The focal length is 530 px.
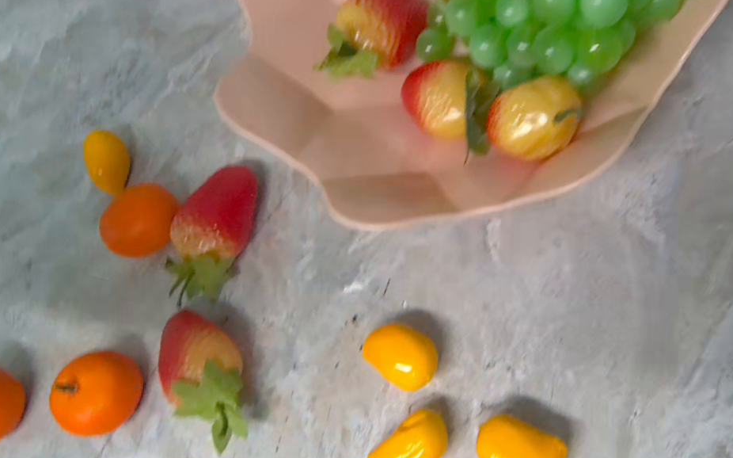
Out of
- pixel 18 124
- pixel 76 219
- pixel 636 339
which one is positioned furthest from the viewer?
pixel 18 124

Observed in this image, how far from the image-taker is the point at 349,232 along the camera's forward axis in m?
0.307

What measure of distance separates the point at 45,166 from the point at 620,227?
0.385 m

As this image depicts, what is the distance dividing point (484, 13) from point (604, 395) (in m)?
0.175

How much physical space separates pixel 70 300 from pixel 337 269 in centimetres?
18.1

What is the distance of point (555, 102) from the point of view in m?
0.210

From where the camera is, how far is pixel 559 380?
236mm

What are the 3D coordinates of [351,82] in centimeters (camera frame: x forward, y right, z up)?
(31.7, -0.6, 7.8)

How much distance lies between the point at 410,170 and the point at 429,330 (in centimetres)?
7.6

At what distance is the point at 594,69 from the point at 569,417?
144 mm

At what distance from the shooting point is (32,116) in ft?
1.456

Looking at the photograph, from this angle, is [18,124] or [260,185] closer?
[260,185]

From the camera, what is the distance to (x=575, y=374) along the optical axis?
0.766 feet

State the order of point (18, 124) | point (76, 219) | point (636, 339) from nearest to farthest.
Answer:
point (636, 339), point (76, 219), point (18, 124)

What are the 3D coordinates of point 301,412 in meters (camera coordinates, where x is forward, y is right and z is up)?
(0.288, -0.030, -0.089)

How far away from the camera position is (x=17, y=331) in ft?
1.266

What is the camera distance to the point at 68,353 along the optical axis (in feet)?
1.195

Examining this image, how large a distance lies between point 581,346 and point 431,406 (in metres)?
0.078

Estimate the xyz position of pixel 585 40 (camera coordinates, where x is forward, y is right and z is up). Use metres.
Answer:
(0.205, 0.089, 0.072)

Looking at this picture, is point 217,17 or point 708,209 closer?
point 708,209

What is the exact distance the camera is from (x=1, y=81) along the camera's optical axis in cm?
47.1

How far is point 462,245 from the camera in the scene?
0.903 feet
